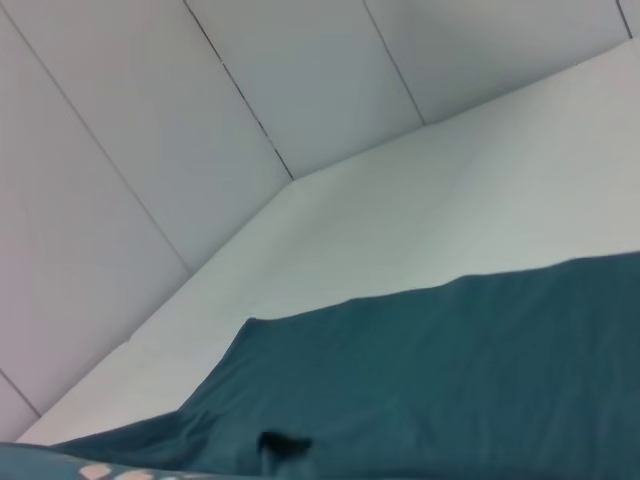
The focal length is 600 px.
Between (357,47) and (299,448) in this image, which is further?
(357,47)

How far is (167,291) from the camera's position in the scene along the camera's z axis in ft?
3.943

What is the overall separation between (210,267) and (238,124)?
0.379 metres

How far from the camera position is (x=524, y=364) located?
1.443 feet

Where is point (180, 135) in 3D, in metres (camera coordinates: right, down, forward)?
(-0.307, -0.227, 1.287)

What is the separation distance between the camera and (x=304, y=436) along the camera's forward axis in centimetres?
51.1

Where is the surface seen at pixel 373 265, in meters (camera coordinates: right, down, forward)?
(0.060, 0.029, 0.758)

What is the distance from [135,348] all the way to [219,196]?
1.412 ft

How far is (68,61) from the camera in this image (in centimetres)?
113.6

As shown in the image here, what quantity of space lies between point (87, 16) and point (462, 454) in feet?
3.649

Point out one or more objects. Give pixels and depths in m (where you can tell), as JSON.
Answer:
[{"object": "shirt", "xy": [450, 370], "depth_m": 0.481}, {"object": "little lettering", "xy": [100, 471]}]

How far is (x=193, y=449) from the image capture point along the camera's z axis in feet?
1.934

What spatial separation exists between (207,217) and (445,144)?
539 millimetres

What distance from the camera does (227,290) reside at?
39.94 inches

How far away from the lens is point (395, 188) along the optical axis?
0.991 meters

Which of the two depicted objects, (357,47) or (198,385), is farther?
(357,47)

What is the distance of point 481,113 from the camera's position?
1.096 m

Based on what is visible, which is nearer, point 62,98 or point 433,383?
point 433,383
